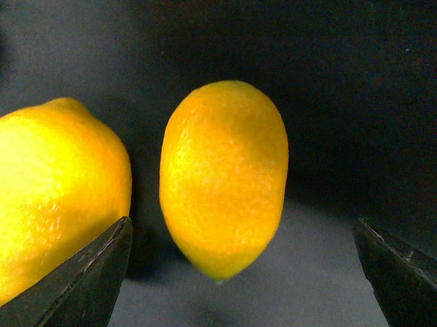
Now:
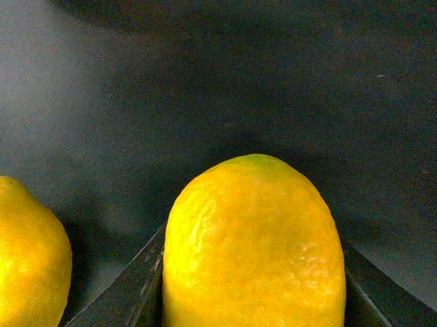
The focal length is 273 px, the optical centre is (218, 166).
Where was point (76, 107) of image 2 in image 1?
[135, 63]
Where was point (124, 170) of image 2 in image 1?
hidden
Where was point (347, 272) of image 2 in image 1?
on the gripper
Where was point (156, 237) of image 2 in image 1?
on the gripper
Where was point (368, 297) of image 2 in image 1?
on the gripper
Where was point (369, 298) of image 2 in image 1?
on the gripper
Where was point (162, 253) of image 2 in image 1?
on the gripper
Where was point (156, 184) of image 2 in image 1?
hidden
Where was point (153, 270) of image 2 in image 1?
on the gripper
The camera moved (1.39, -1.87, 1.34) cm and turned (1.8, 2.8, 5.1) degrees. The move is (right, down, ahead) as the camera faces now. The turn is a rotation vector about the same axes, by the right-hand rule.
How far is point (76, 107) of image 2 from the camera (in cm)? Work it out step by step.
Same point in image 1: (135, 63)
Lens distortion: small
With the camera's turn undone = (135, 63) rotated by (-1.8, -2.8, -5.1) degrees = (113, 79)
Disparity in x = 113 − 76 = 37 px
Pixels from centre = 113 − 218 = -105 px
Depth = (focal length × move right − pixels from centre × move ahead) ÷ disparity = (273 × 1.39 − (-105) × 1.34) ÷ 37 = (379.47 − (-140.7)) ÷ 37 = 520.17 ÷ 37 = 14.1 cm
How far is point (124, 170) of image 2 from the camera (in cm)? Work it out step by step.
Same point in image 1: hidden, so can't triangulate
Depth ≈ 13.2 cm
